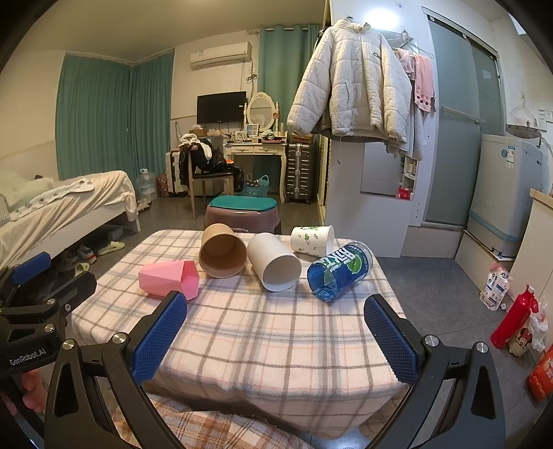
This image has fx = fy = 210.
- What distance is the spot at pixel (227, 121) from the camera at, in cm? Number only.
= 256.1
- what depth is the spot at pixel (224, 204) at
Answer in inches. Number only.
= 36.3
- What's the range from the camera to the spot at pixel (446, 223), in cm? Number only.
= 126.9
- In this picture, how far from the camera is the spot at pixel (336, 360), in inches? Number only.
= 8.7
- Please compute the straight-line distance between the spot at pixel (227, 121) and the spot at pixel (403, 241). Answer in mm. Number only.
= 2543
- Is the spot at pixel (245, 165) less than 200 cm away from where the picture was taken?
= No
